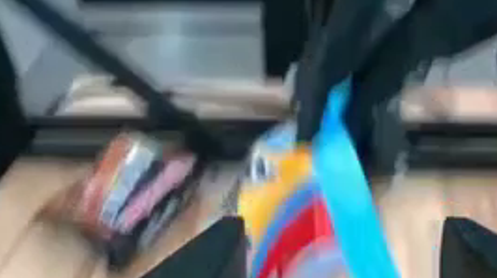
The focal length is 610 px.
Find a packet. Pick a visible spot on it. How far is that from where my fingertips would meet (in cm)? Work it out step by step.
Where the fingertips would meet: pixel (348, 244), depth ~ 10.9 cm
Packet: pixel (122, 204), depth ~ 52.9 cm
Ahead = object depth - fingertip depth = 52.9 - 10.9 = 42.0 cm
Right of the fingertips ~ -15.7 cm
Down from the fingertips ~ 3.6 cm
Total distance = sqrt(ahead**2 + right**2 + down**2) = sqrt(42.0**2 + (-15.7)**2 + 3.6**2) = 45.0 cm
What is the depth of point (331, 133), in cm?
19.8
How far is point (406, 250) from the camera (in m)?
0.538
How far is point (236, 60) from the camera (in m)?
2.612
